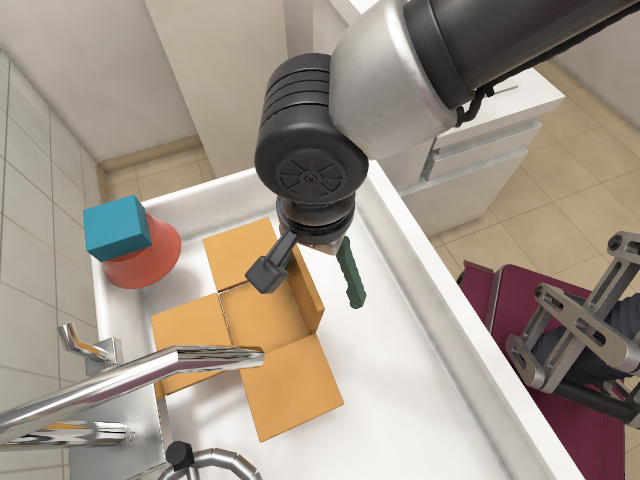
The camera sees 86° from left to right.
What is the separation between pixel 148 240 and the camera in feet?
1.56

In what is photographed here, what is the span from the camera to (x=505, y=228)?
156.4 cm

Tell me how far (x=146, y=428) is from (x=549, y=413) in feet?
3.41

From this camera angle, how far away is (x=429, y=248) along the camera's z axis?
52.6cm

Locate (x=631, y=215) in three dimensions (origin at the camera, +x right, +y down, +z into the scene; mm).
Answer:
(1442, -113, 1598)

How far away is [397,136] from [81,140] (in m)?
1.80

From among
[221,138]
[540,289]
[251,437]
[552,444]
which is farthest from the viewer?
[221,138]

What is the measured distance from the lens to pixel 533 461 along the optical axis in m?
0.42

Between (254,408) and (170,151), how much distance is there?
64.73 inches

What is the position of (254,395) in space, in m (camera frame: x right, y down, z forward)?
(-0.082, 0.194, 0.431)

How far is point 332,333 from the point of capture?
1.934 feet

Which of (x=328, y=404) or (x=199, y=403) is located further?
(x=199, y=403)

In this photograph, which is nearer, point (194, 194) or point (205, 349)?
point (205, 349)

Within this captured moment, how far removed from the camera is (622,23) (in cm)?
177.1

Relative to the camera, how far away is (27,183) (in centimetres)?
104.3

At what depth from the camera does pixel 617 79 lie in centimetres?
187.6

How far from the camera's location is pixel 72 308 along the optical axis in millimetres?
1042

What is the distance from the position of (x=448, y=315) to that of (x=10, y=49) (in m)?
1.61

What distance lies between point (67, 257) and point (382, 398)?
3.603 feet

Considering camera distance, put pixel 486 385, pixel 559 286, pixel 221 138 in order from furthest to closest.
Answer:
pixel 221 138 → pixel 559 286 → pixel 486 385

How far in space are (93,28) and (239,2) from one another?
654mm

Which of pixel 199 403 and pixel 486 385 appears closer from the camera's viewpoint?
pixel 486 385

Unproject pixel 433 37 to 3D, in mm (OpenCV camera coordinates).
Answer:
(52, -92, 157)
